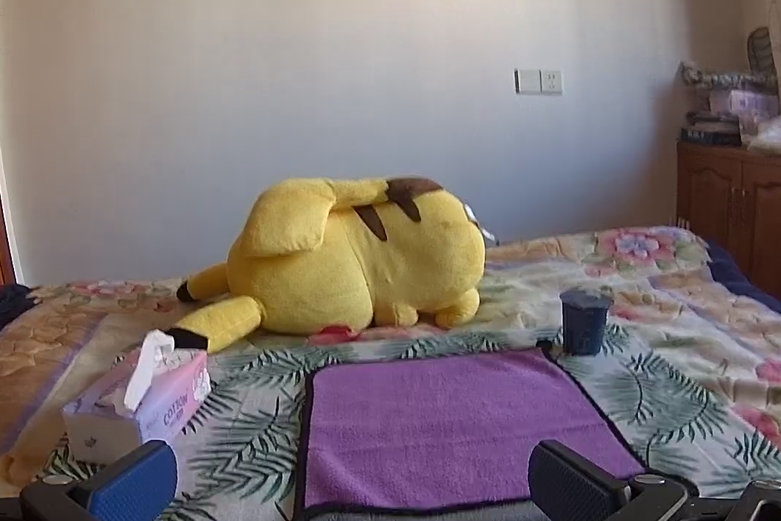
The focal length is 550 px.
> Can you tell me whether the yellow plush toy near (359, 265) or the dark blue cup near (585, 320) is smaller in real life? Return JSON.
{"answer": "dark blue cup"}
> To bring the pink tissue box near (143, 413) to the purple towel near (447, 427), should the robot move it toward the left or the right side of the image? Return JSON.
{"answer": "right"}
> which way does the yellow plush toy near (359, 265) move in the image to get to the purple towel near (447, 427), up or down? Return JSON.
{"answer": "down"}
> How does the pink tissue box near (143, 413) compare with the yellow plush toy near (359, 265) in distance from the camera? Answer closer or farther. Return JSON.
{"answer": "closer"}
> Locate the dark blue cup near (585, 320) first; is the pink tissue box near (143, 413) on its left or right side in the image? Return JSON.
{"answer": "left"}
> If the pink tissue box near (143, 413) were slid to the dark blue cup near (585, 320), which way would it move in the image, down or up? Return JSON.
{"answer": "up"}
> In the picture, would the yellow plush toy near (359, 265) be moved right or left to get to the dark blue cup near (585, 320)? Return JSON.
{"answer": "right"}
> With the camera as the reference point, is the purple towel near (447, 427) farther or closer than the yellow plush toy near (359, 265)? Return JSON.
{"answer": "closer"}
